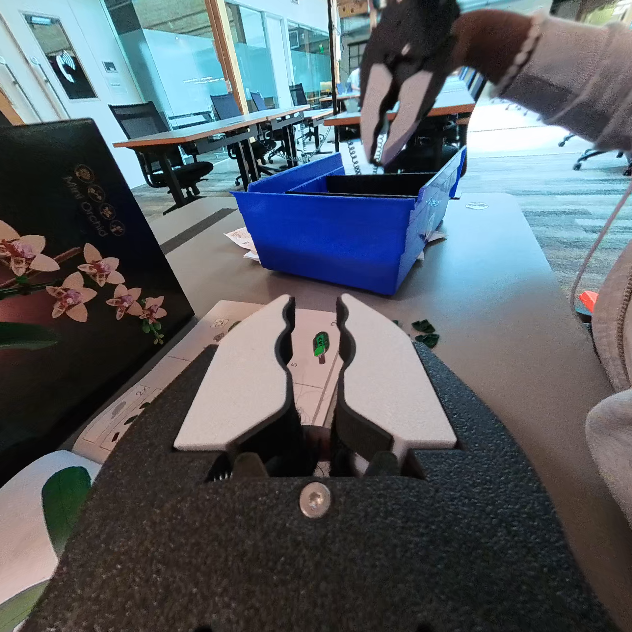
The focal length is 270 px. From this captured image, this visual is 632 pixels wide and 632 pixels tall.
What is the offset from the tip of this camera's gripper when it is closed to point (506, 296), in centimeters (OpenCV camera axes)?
(19.8, -1.1, 13.2)

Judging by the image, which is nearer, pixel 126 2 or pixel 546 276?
pixel 546 276

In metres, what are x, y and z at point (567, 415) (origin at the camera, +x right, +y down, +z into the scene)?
(0.168, 0.066, 0.177)

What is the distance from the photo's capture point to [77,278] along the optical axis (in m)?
0.196

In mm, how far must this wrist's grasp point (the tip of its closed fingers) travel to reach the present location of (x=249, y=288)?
224

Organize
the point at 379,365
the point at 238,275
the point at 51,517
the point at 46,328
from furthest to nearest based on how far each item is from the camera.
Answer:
1. the point at 238,275
2. the point at 46,328
3. the point at 51,517
4. the point at 379,365

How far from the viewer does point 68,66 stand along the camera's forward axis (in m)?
3.477

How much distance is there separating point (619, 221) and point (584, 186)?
0.803 m

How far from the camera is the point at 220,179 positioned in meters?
3.980

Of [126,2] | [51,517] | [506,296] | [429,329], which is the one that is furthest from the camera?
[126,2]

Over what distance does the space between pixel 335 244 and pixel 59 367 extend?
25.2 cm

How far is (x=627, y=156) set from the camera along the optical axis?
8.961 feet

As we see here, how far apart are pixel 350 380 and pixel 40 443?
24.7 centimetres

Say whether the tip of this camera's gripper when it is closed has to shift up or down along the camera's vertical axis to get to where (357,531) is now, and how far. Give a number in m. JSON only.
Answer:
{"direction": "down", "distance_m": 0.046}

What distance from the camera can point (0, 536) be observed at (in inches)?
5.81

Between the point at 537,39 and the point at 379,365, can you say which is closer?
the point at 379,365

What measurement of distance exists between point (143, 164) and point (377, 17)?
198.52 inches

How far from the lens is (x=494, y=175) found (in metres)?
2.760

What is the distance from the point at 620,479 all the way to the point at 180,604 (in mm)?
198

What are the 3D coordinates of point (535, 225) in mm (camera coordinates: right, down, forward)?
(1530, -630, 1849)

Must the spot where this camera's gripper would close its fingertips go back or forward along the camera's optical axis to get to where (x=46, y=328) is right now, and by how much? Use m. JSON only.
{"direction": "forward", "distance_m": 0.039}

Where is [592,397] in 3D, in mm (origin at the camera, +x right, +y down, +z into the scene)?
(191, 56, 184)

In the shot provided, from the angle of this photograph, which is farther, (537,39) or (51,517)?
(537,39)

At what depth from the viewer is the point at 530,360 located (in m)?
0.213

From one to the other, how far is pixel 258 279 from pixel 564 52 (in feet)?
1.351

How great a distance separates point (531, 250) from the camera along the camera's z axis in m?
0.339

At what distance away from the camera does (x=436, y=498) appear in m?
0.049
